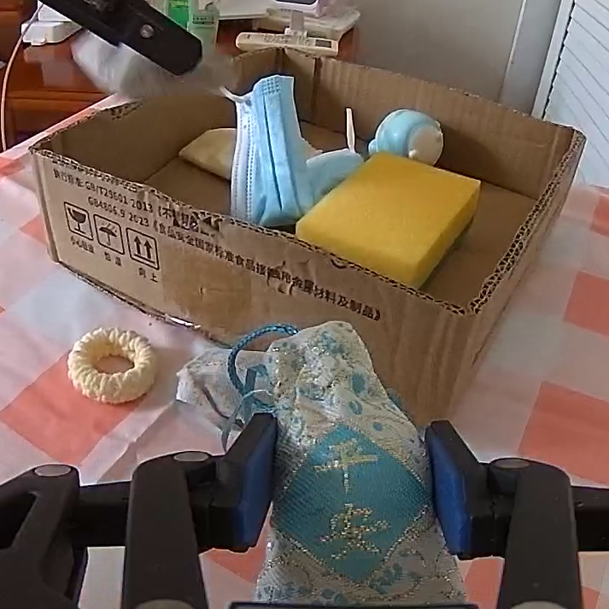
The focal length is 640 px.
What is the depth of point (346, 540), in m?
0.118
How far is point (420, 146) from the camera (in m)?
0.419
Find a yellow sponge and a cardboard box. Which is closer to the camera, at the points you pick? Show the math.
Yellow sponge: pixel (396, 213), depth: about 33.4 cm
Cardboard box: pixel (144, 225), depth: about 28.7 cm
Depths: 28.7 < 33.4
Closer: cardboard box
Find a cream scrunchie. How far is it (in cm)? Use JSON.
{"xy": [92, 348], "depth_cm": 29.0}
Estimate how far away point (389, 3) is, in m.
0.987
